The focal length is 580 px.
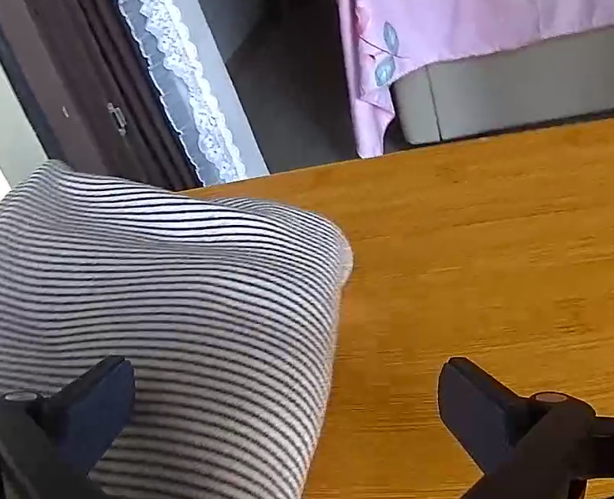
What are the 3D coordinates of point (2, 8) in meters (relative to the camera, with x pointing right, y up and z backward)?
(-0.351, 0.277, -0.573)

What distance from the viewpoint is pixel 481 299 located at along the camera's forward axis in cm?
25.2

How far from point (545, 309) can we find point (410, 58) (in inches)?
39.43

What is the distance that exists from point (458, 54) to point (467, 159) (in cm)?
87.4

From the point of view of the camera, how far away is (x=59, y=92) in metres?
0.637

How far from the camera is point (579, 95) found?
3.818 feet

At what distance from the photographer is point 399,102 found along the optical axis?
4.070 feet

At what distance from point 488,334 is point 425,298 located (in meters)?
0.038

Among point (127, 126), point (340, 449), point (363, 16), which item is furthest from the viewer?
point (363, 16)

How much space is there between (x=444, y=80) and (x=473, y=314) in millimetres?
1037

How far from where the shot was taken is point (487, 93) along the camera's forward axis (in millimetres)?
1195

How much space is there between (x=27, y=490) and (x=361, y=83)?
1151 mm

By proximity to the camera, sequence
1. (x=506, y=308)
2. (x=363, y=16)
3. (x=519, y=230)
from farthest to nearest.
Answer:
(x=363, y=16) > (x=519, y=230) > (x=506, y=308)

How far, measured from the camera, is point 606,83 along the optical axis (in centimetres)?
113.2

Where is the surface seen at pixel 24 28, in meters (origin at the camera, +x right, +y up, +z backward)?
(-0.325, 0.254, -0.588)

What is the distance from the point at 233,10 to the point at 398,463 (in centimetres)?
244.6

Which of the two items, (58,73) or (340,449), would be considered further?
(58,73)

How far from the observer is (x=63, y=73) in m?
0.632

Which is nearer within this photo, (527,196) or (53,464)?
(53,464)

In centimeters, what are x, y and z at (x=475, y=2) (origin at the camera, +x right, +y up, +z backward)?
(33.4, 47.9, -104.7)

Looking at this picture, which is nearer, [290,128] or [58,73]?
[58,73]

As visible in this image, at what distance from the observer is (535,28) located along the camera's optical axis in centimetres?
106.2

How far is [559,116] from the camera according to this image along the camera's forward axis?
1.209 m
